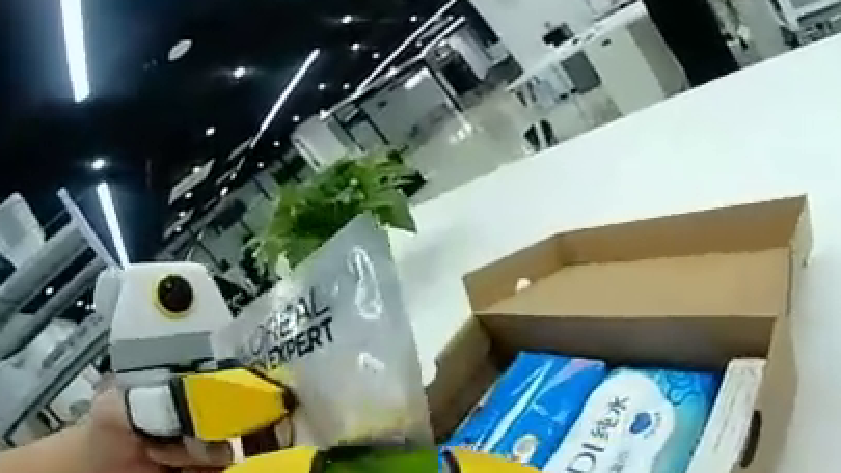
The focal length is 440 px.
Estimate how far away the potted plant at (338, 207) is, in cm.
91.6
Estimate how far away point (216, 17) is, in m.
3.082
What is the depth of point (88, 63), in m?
2.001
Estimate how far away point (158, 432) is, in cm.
16.9
